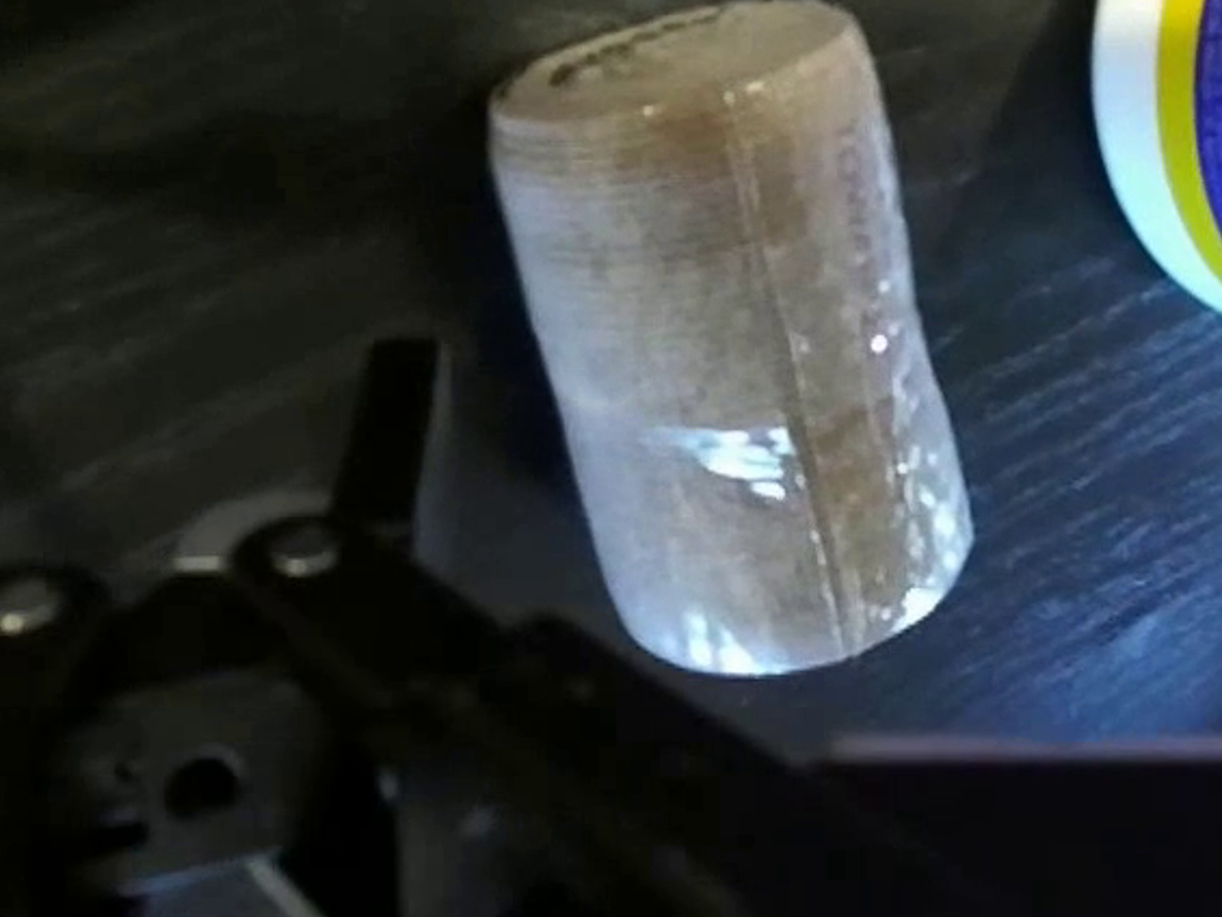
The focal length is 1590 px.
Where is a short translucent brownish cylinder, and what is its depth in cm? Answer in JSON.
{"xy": [734, 351], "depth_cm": 19.1}
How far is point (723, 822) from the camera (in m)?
0.082
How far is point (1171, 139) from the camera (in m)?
0.243
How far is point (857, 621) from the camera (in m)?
0.202
